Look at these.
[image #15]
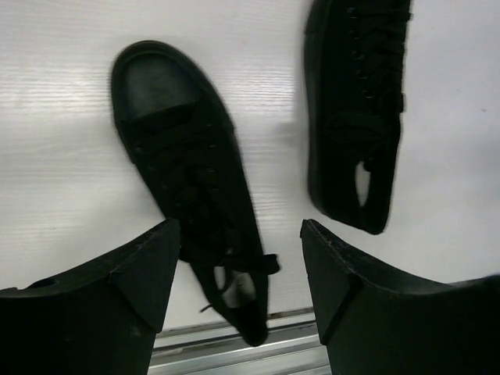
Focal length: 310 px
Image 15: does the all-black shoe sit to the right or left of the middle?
left
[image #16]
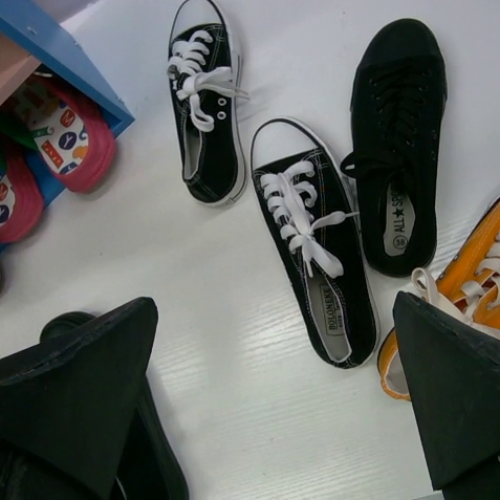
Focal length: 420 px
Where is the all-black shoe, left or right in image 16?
right
